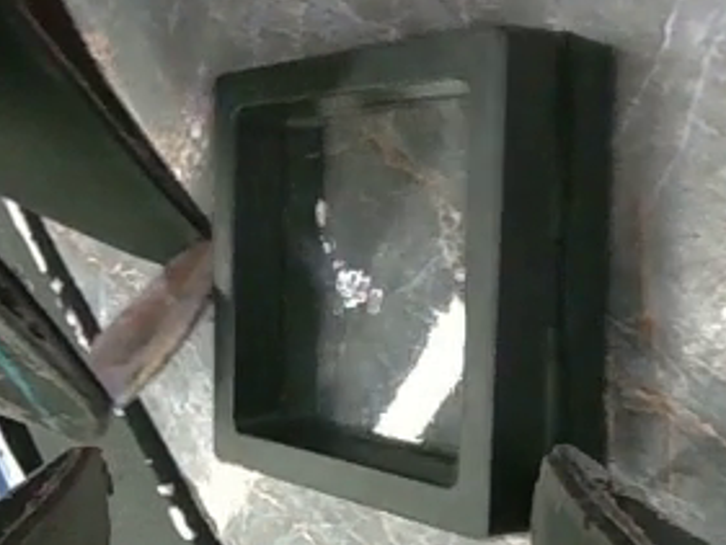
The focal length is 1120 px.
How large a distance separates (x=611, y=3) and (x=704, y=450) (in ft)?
0.210

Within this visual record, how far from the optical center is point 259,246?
206 millimetres

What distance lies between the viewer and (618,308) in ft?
0.531

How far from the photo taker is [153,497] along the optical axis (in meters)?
0.250

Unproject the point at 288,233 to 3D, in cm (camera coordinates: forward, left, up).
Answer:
(20.7, 1.4, 0.7)

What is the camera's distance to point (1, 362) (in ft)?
0.611

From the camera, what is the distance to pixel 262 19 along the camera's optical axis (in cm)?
21.9

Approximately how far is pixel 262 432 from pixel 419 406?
0.101ft

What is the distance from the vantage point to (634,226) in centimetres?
16.0

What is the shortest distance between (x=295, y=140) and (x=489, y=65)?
0.061 meters

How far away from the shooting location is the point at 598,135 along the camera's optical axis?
0.529 feet

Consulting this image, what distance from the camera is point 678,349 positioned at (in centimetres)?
15.5

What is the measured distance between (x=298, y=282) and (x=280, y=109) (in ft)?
0.107

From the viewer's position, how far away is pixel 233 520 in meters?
0.229

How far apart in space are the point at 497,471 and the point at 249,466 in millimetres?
60

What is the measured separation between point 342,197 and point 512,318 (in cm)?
5.8

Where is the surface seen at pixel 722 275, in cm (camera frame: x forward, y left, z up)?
(15.0, -4.8, -0.1)

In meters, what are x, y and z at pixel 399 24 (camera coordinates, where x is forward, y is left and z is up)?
(0.192, -0.006, 0.042)
